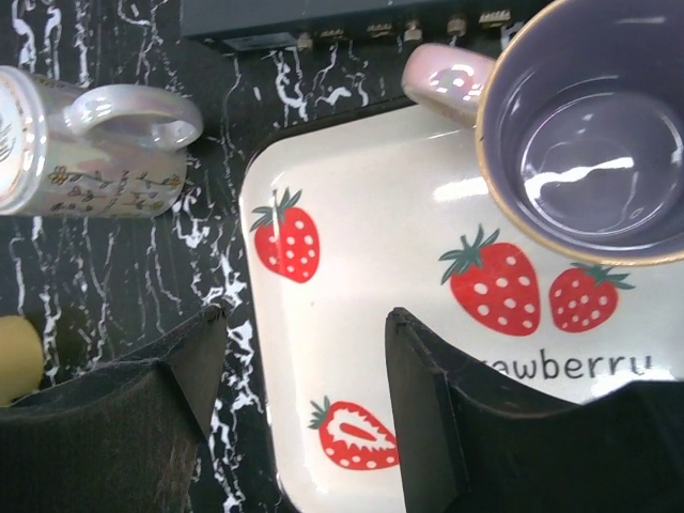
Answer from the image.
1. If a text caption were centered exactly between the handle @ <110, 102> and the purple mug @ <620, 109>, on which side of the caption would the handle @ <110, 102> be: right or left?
left
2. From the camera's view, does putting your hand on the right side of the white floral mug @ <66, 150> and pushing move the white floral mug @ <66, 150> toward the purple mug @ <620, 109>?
no
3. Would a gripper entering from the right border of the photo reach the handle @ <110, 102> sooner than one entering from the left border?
no
